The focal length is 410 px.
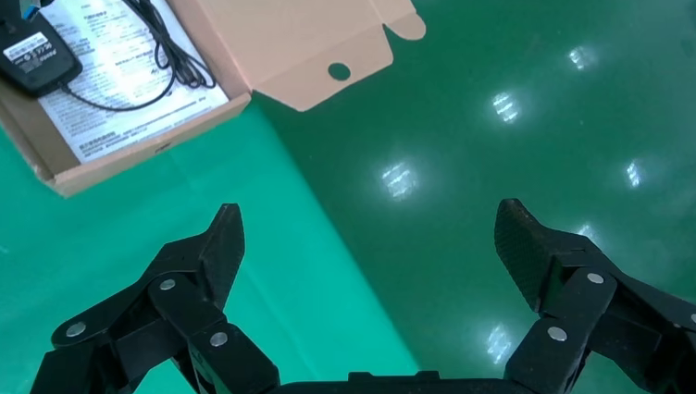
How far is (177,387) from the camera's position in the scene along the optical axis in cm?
34.7

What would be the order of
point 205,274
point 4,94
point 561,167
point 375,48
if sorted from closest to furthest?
point 205,274 < point 4,94 < point 375,48 < point 561,167

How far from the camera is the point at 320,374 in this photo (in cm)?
40.9

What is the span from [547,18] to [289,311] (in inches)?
22.18

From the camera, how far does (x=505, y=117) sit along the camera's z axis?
56.6cm

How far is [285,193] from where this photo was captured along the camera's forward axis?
0.428 m

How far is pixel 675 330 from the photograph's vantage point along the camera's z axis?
0.088m

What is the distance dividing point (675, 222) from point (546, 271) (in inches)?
27.24

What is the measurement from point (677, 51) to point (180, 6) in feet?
2.549

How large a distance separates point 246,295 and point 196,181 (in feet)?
0.394

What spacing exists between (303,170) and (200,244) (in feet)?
1.072

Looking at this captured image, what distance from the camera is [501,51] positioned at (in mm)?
578

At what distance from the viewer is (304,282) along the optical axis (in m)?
0.419

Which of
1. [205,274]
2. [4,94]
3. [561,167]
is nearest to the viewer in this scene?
[205,274]

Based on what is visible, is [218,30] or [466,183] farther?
[466,183]

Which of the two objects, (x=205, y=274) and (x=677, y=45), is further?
(x=677, y=45)

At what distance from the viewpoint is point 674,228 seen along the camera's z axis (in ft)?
2.076

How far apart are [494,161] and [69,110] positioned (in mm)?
489

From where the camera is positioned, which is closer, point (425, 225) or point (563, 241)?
point (563, 241)

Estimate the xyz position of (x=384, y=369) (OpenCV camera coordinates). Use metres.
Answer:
(0.040, 0.188, 0.441)

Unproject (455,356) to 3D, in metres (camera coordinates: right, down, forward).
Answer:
(0.129, 0.191, 0.485)

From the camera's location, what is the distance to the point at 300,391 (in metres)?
0.069

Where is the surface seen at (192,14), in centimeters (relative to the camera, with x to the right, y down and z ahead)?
(-15.3, -18.1, 39.2)
